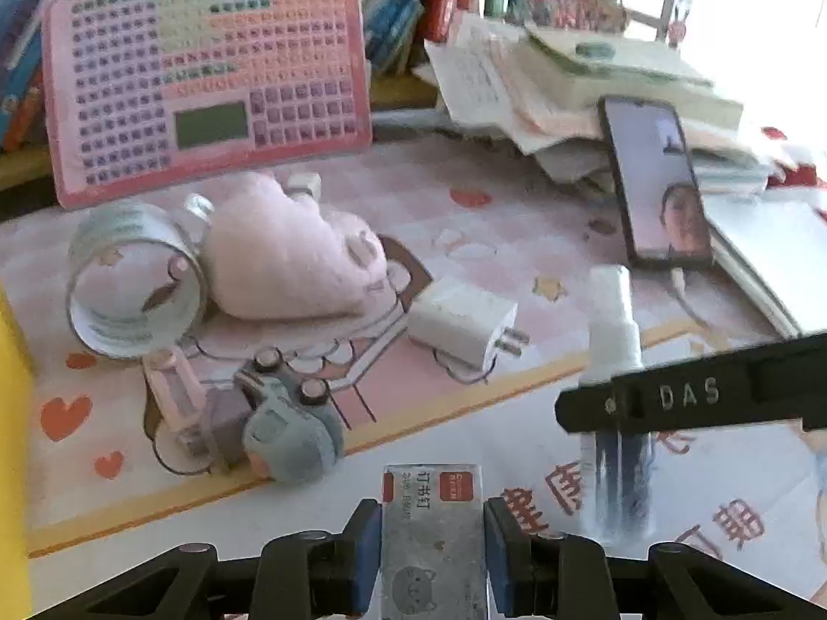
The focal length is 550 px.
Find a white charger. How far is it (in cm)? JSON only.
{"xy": [461, 323], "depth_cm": 29.7}
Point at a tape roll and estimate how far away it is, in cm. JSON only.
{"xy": [133, 286], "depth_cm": 33.3}
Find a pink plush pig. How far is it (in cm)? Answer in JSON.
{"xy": [283, 257], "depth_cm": 27.7}
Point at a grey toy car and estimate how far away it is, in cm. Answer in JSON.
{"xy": [283, 425], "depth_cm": 22.1}
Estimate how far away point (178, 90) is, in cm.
40.8
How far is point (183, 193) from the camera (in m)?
0.43
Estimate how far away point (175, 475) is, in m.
0.24
